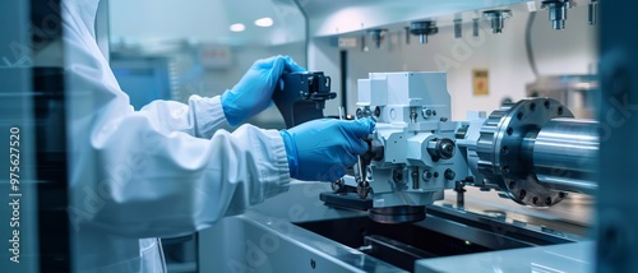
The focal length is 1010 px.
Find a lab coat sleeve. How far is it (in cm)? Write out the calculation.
Location: (183, 175)
Endpoints: (96, 185), (287, 167)
Apparent size = √((287 - 96)² + (185 - 167)²) = 192 px
Physical size ≈ 32.5 cm
Depth = focal length · physical size / apparent size = 1010 · 32.5 / 192 = 171.0 cm
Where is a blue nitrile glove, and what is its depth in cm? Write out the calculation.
Location: (324, 147)
Endpoints: (289, 160), (371, 132)
Apparent size = √((371 - 289)² + (160 - 132)²) = 87 px
Physical size ≈ 16.2 cm
Depth = focal length · physical size / apparent size = 1010 · 16.2 / 87 = 188.1 cm
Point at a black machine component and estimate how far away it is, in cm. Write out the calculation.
Location: (303, 96)
Endpoints: (280, 111), (329, 77)
Apparent size = √((329 - 280)² + (111 - 77)²) = 60 px
Physical size ≈ 12.7 cm
Depth = focal length · physical size / apparent size = 1010 · 12.7 / 60 = 213.8 cm
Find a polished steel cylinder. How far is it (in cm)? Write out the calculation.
Location: (567, 154)
Endpoints: (565, 119), (569, 190)
Apparent size = √((569 - 565)² + (190 - 119)²) = 71 px
Physical size ≈ 12.8 cm
Depth = focal length · physical size / apparent size = 1010 · 12.8 / 71 = 182.1 cm
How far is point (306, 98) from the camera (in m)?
2.097
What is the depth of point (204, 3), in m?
2.789
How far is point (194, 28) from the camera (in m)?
2.799
